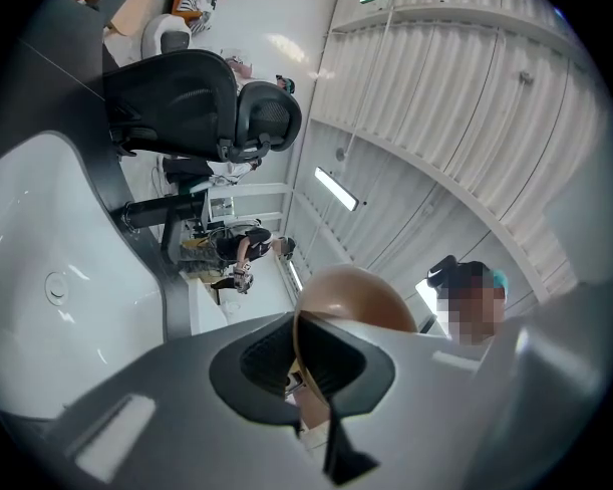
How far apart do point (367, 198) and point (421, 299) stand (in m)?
1.620

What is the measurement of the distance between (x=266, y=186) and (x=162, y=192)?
8.588 feet

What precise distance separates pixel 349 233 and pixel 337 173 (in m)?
1.140

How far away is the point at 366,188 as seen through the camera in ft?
7.082

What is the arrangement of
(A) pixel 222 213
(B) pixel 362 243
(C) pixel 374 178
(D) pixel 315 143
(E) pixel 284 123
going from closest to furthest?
(E) pixel 284 123
(C) pixel 374 178
(B) pixel 362 243
(D) pixel 315 143
(A) pixel 222 213

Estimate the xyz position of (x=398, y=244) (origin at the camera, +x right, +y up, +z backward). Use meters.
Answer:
(1.248, -0.001, -1.892)

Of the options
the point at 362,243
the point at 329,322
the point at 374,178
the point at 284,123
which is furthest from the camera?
the point at 362,243

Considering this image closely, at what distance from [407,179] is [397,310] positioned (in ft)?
6.621

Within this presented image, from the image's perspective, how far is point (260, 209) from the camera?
4.446 meters

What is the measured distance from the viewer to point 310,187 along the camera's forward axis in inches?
141.05

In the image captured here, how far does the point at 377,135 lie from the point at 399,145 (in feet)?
1.255

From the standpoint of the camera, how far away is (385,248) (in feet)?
6.874

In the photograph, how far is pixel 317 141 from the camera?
113.72 inches

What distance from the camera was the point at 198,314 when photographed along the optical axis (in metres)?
0.998

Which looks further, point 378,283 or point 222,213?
point 222,213

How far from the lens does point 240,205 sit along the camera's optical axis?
400.2 cm

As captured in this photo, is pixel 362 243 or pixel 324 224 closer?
pixel 362 243

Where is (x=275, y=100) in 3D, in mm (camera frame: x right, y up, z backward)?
(-66, 330, -260)

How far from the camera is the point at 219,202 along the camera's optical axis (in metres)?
3.473

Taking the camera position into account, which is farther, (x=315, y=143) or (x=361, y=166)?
(x=315, y=143)

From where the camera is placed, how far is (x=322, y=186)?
3.152m

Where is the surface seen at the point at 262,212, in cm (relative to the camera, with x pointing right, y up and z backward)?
(-138.7, 102.9, -456.7)

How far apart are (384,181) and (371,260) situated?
1.235m
